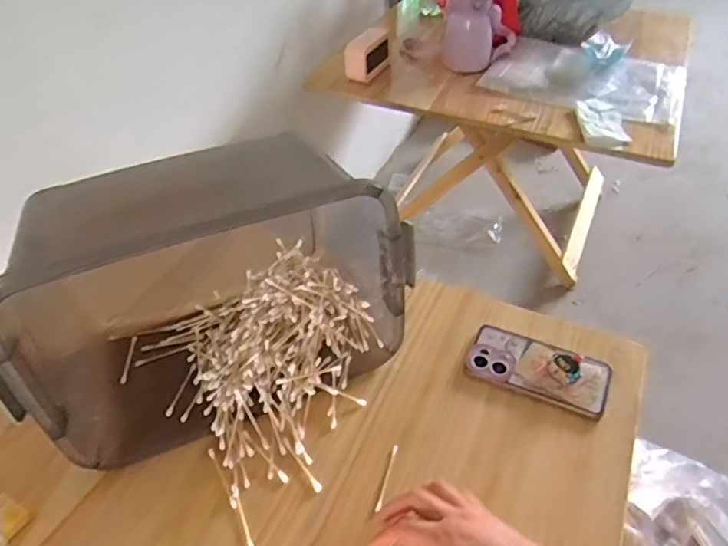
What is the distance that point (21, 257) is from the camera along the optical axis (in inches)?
19.55

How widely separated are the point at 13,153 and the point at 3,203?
0.219ft

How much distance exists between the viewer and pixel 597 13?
1415mm

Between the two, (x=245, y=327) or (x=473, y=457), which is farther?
(x=245, y=327)

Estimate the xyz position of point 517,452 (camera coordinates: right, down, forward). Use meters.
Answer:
(0.165, 0.193, 0.593)

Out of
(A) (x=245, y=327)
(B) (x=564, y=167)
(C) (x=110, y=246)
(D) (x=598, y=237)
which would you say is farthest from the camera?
(B) (x=564, y=167)

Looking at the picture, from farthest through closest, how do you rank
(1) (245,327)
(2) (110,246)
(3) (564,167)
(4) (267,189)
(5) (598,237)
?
(3) (564,167)
(5) (598,237)
(1) (245,327)
(4) (267,189)
(2) (110,246)

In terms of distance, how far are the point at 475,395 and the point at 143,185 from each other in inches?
16.73

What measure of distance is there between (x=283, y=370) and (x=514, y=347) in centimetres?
27.9

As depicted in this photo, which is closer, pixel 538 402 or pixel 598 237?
pixel 538 402

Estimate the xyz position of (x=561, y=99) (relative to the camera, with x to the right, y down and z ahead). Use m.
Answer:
(0.426, -0.373, 1.184)

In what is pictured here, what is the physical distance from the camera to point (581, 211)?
1.627 metres

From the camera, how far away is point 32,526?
56.5cm

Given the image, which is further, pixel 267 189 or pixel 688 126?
pixel 688 126

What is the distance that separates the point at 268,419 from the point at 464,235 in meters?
1.296

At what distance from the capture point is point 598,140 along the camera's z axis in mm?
1054

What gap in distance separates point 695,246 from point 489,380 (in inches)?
52.07

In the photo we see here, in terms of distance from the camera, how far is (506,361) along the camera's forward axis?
662 millimetres

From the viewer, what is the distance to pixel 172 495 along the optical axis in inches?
22.51

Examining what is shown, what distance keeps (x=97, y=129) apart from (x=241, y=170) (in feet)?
1.182

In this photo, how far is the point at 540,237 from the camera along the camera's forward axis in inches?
57.77

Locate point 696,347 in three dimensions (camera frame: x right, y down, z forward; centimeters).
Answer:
(94.8, 21.4, 154.9)

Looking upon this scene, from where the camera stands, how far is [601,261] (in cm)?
163.1
